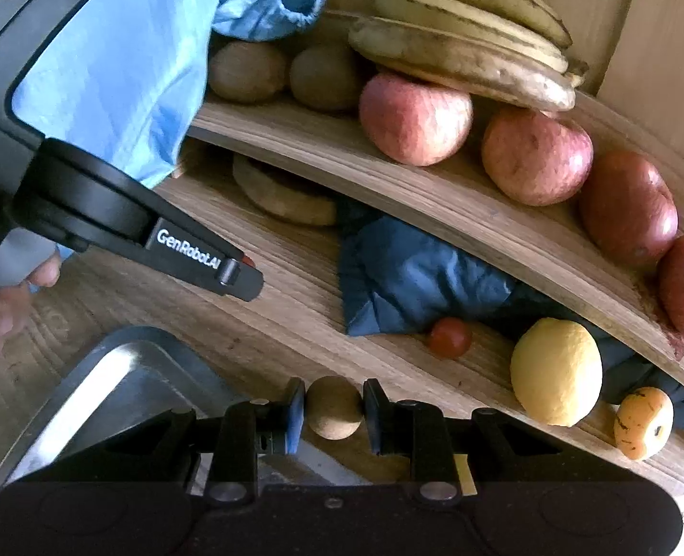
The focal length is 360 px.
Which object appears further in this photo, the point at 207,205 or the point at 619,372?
the point at 207,205

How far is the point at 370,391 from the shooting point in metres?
0.122

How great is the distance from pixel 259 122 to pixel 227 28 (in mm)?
81

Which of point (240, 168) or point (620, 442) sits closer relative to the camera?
point (620, 442)

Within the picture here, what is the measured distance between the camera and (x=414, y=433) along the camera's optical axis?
0.078 m

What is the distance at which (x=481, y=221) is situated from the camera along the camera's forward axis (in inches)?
7.14

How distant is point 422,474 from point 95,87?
271mm

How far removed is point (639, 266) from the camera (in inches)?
6.22

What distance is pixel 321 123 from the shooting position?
0.740 feet

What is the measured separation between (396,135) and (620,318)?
156 millimetres

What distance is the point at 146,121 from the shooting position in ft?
0.648

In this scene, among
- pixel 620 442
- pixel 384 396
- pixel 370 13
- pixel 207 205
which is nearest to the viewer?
pixel 384 396

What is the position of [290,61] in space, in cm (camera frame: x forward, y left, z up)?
(22.7, 3.7, 16.0)

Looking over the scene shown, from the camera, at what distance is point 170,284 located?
220 millimetres

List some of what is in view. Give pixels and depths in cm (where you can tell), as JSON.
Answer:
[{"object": "dark blue cloth", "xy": [407, 279], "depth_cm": 19.7}, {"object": "lemon", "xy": [556, 372], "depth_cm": 15.5}, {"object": "flat tan disc", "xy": [282, 197], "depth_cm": 24.3}, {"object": "small orange fruit", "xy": [644, 422]}, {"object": "metal tray", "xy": [114, 394], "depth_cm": 16.9}, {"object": "small tan round fruit", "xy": [333, 403], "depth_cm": 13.1}]

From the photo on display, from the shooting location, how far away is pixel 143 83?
17.9 centimetres

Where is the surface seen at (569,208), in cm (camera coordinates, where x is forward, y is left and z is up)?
(19.5, -14.6, 4.7)

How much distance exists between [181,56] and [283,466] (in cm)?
24.7
